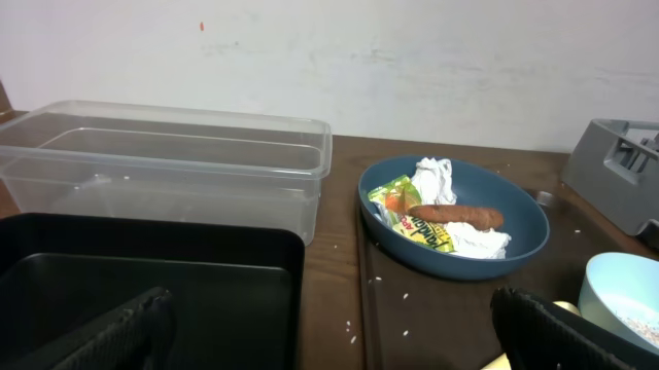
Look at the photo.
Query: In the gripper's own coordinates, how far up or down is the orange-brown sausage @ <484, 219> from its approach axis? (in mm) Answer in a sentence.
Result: The gripper's vertical error to the orange-brown sausage @ <484, 219>, expressed in its own frame, is 126 mm down.
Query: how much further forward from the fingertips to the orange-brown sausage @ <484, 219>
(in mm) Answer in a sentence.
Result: The forward offset of the orange-brown sausage @ <484, 219> from the gripper's fingertips along the approach axis is 248 mm.
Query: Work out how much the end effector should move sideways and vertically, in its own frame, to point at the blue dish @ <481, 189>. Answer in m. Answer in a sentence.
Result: Aligning the claw with the blue dish @ <481, 189> in the gripper's own frame takes 0.189 m to the right and 0.119 m down.
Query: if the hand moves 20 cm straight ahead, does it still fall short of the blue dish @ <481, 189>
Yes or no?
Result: yes
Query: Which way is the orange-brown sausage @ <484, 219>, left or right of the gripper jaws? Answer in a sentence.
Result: For alignment with the orange-brown sausage @ <484, 219>, the direction of travel is right.
